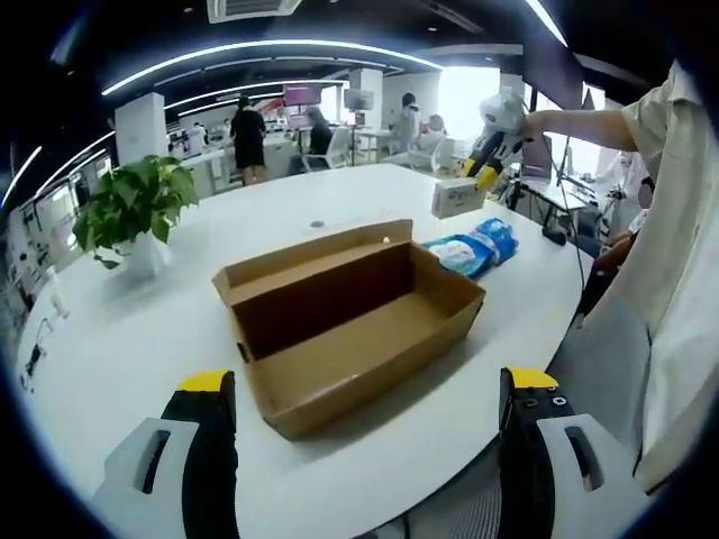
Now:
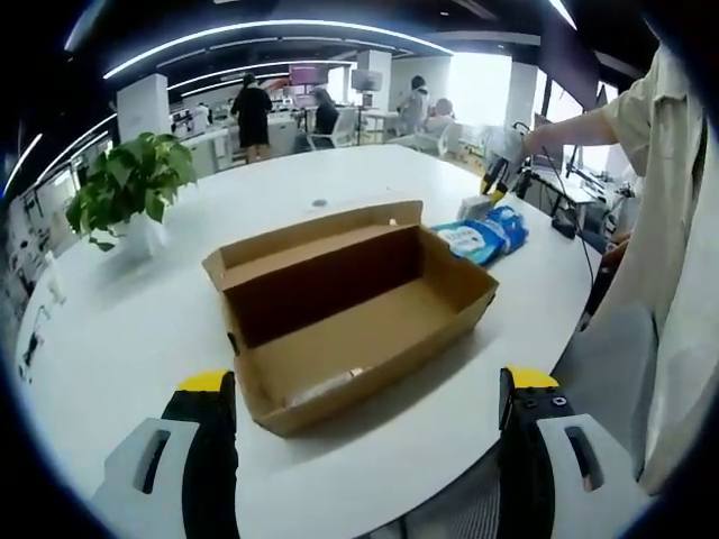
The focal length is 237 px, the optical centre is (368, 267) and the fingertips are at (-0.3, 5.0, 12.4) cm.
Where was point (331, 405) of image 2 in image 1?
[333, 407]
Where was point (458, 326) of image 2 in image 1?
[449, 333]
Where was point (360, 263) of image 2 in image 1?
[356, 279]
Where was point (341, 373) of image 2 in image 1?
[342, 379]
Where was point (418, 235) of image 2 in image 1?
[410, 251]
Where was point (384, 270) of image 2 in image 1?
[379, 284]
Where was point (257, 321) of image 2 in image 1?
[263, 334]
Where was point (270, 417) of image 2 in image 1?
[277, 416]
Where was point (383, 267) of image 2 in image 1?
[378, 282]
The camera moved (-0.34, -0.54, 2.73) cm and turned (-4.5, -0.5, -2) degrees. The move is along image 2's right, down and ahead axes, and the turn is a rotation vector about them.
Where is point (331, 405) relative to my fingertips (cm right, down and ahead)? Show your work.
In image 1: (333, 407)
Lens distortion: significant, but it mostly cancels in the depth
Corrected for the turn = (333, 407) rotated by (4.5, 0.5, 2) degrees = (332, 382)
Disparity in y = 382 - 405 = -23 px
Pixels from centre = 382 - 267 = 115 px
Depth = (focal length * move down - pixels from centre * move ahead) / disparity = (237 * (-0.54) - 115 * 2.73) / (-23) = (-127.98 - 313.95) / (-23) = -441.93 / (-23) = 19.2 cm
Right of the camera ~ -3.4 cm
Down from the camera ~ 12.9 cm
From the fingertips = (right, down, depth) - fingertips = (-3.4, 12.9, 19.2) - (-0.3, 5.0, 12.4) = (-3.1, 7.9, 6.8) cm
Between the fingers? no
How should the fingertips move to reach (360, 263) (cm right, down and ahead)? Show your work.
In image 1: (356, 279)
Lens distortion: small
Corrected for the turn = (356, 279) rotated by (4.5, 0.5, 2) degrees = (358, 260)
Disparity in y = 260 - 263 = -3 px, too small to triangulate
Estimated depth ~ 32.4 cm
Right of the camera = (x - centre x) * depth / focal length = (360 - 368) * 32.4 / 237 = -1.1 cm
Down from the camera = (y - centre y) * depth / focal length = (263 - 267) * 32.4 / 237 = -0.5 cm
From the fingertips = (right, down, depth) - fingertips = (-1.1, -0.5, 32.4) - (-0.3, 5.0, 12.4) = (-0.8, -5.5, 20.0) cm
Between the fingers? no
